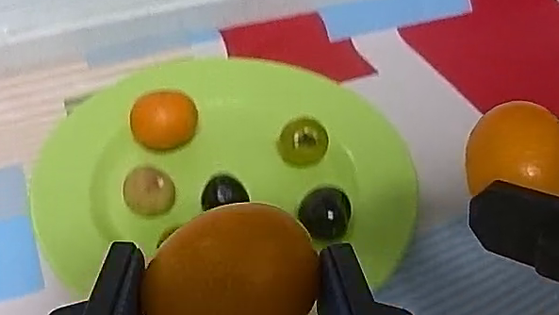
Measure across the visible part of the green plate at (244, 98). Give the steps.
Physical span ≈ 22.2 cm
Edges: (30, 180), (414, 168)
Span in the image = sqrt((414 - 30)^2 + (180 - 168)^2) = 384 px
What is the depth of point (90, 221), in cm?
30.2
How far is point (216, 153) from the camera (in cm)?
35.5
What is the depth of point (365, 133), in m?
0.352
